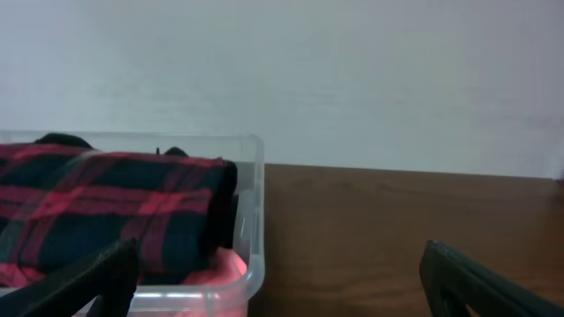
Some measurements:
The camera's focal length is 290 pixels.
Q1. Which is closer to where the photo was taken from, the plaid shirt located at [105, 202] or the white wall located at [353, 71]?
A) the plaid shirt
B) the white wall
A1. A)

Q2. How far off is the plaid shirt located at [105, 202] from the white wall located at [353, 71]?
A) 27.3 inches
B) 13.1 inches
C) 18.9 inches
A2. C)

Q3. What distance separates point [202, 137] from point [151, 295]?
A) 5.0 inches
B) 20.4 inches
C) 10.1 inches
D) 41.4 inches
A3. C)

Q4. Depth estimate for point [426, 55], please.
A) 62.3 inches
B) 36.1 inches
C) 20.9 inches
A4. C)

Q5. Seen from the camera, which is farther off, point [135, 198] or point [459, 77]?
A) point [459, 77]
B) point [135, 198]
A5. A)

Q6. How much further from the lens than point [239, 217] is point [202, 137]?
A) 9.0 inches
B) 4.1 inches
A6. B)

